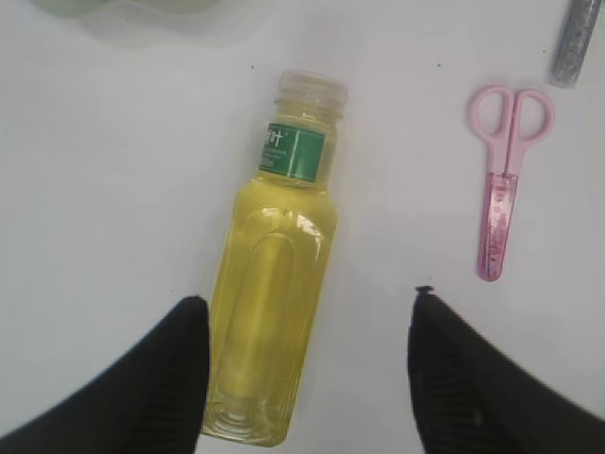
When shrinking the frame from the left edge only, which survives the crop longest, the pink scissors or the bottle seen at (283, 228)?
(1) the bottle (2) the pink scissors
Answer: 2
Picture this frame reflected across its vertical center line. On which side of the bottle seen at (283, 228), right or left, does the silver glue tube land?
(1) left (2) right
Answer: 1
To push the silver glue tube out of the shot without it ever being centred, should the camera turn left or right?
(1) right (2) left
Answer: 2
If the left and right halves of the photo were swapped, would the pink scissors end up in the right half?
(1) no (2) yes
Answer: 1
If the items were numbered upward starting from the bottom of the picture, which of the silver glue tube or the bottle seen at (283, 228) gets the smaller number?
(1) the bottle (2) the silver glue tube
Answer: 1
